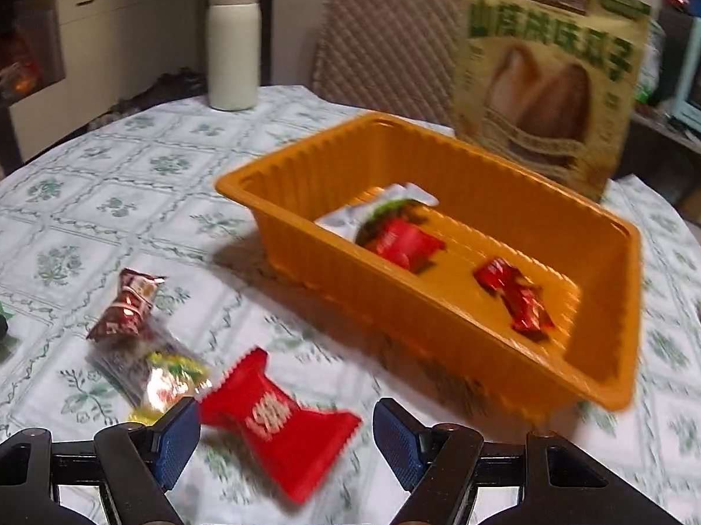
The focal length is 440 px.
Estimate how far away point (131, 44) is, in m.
2.23
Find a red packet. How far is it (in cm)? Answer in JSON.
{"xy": [294, 442], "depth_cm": 18.6}
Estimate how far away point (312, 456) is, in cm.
18.6
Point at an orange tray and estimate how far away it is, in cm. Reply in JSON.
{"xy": [496, 207], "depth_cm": 34.4}
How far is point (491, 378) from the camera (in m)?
0.23
